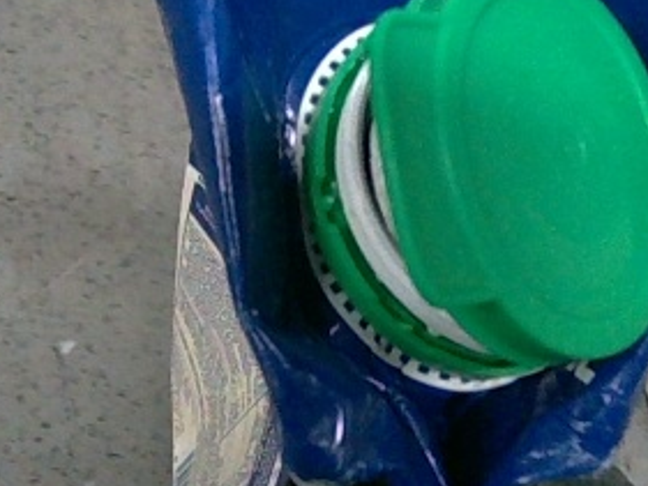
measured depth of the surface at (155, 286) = 0.284 meters.
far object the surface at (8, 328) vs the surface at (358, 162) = The surface at (8, 328).
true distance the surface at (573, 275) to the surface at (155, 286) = 0.227 meters.
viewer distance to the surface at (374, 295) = 0.072 meters.
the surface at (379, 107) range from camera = 0.065 meters.
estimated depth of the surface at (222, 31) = 0.069 meters.
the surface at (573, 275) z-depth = 0.069 meters.
